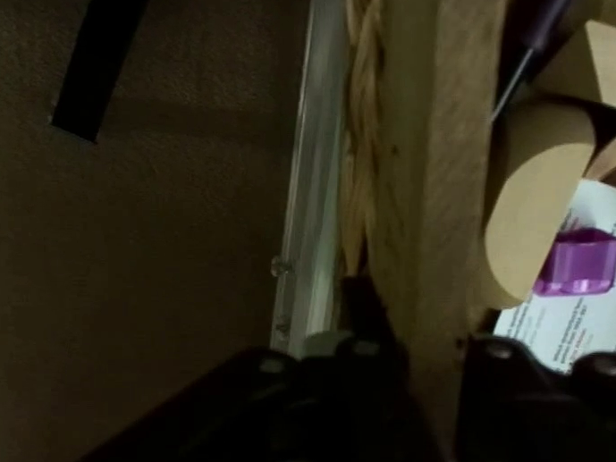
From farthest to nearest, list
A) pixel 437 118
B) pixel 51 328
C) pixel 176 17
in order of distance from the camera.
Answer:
pixel 51 328 > pixel 176 17 > pixel 437 118

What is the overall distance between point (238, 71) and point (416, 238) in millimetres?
1041

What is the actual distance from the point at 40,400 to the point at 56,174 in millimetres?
437

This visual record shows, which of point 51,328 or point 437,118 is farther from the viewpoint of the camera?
point 51,328

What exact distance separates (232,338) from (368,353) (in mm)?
1122

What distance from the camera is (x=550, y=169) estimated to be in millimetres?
208

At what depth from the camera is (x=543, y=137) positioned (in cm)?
20.9

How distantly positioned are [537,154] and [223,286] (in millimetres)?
1025

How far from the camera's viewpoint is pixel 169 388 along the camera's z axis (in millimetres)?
1231

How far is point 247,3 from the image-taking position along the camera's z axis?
3.586 feet

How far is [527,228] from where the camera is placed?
0.21m

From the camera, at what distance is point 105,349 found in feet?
3.94

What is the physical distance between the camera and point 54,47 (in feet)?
3.53

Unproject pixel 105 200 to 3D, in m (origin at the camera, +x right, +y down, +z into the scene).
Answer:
(-0.356, -0.053, 1.138)

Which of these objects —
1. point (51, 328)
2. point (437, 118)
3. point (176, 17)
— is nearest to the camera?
point (437, 118)

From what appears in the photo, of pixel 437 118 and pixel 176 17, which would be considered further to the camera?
pixel 176 17

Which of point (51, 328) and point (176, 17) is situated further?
point (51, 328)

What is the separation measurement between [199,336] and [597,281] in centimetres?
104.4

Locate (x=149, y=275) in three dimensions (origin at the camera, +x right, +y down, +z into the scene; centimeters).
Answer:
(-28.9, 8.2, 117.8)

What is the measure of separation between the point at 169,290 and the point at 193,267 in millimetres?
63

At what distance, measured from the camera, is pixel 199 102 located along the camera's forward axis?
111.9 cm

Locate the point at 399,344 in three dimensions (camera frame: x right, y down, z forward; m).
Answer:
(0.018, 0.023, 0.131)

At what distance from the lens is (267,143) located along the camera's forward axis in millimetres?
1150
